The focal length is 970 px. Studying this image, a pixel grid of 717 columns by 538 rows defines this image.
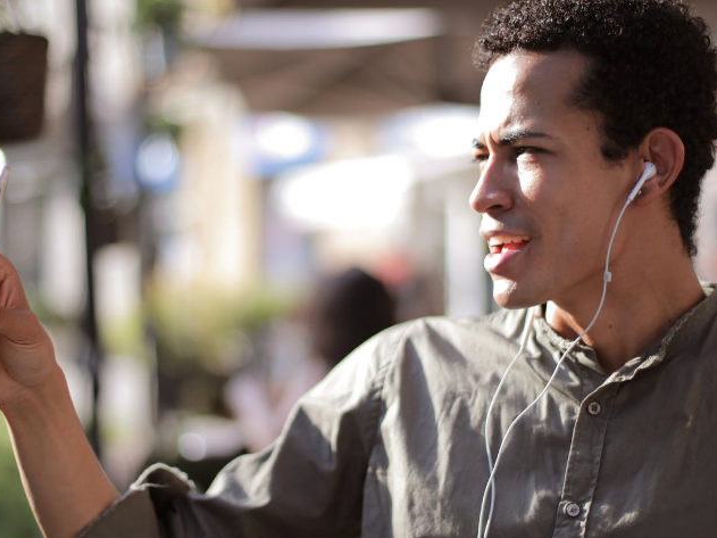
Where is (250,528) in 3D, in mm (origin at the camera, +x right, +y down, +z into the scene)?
(-198, 476, 1762)

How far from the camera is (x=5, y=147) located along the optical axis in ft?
8.41

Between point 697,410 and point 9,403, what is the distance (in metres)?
1.12

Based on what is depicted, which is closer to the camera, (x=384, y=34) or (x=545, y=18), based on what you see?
(x=545, y=18)

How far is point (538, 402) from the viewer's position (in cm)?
166

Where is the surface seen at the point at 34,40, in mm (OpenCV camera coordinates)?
(-775, -546, 2325)

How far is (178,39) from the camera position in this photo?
6794 mm

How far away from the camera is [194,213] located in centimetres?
2327

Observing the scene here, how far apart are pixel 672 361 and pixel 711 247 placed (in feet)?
25.2

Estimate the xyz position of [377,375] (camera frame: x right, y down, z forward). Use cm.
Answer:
(4, 20, 183)

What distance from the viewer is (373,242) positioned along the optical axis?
23.9 m

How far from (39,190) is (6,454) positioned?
2.97m

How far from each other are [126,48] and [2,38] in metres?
5.47

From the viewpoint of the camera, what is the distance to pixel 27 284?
7235 millimetres

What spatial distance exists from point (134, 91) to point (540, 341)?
5824 millimetres

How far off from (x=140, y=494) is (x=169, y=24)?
5.51 metres

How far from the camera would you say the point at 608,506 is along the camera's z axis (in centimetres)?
153

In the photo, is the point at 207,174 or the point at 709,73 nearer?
the point at 709,73

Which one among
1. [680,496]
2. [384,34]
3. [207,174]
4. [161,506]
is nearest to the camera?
[680,496]

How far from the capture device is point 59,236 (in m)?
14.7

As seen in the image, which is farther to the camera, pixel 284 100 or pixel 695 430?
pixel 284 100

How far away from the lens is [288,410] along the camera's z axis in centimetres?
446

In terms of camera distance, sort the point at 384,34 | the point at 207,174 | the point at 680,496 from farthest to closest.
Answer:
the point at 207,174 → the point at 384,34 → the point at 680,496
